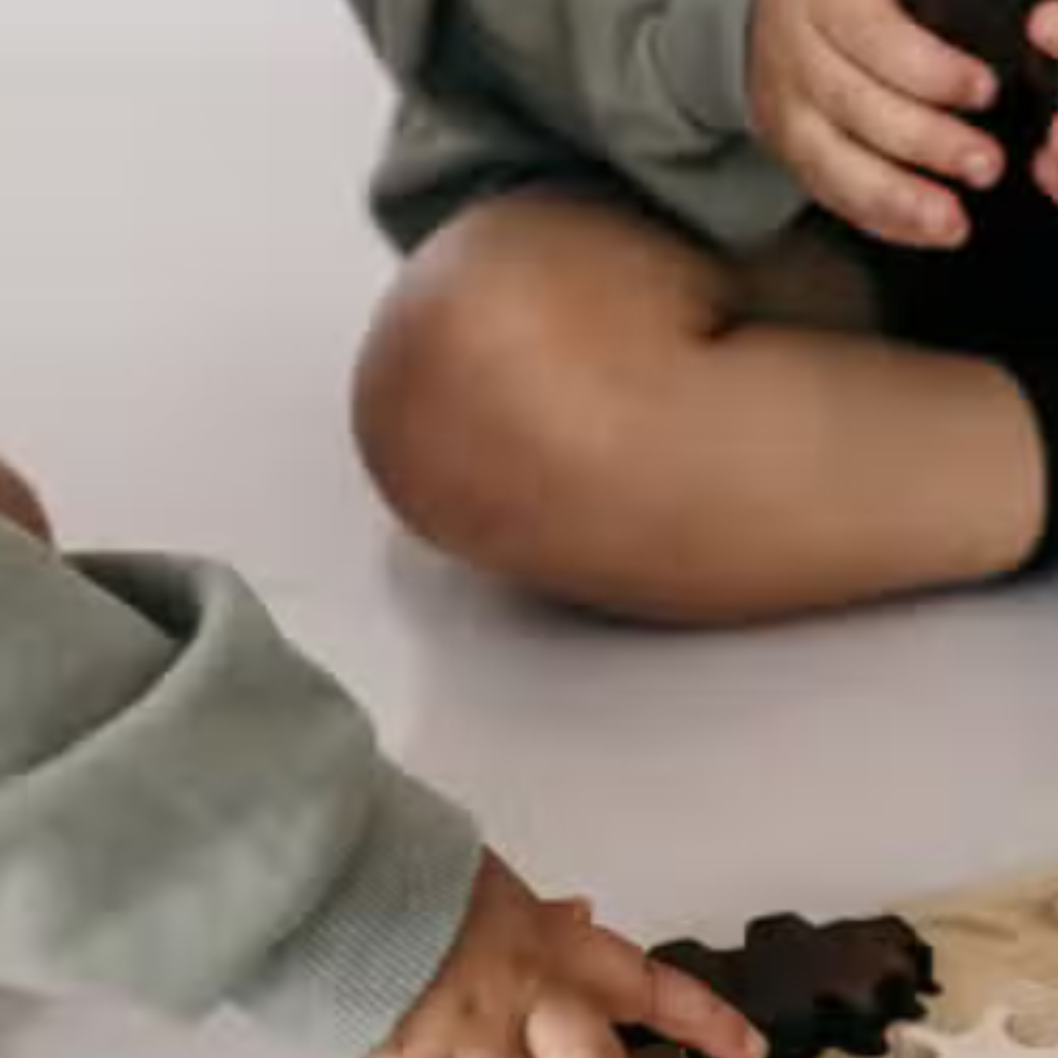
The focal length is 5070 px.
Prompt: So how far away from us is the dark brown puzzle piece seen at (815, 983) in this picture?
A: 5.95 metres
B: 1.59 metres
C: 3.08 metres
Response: B

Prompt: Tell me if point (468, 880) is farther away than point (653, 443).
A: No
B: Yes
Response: A

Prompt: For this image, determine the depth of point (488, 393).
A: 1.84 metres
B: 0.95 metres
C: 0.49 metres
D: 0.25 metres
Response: A

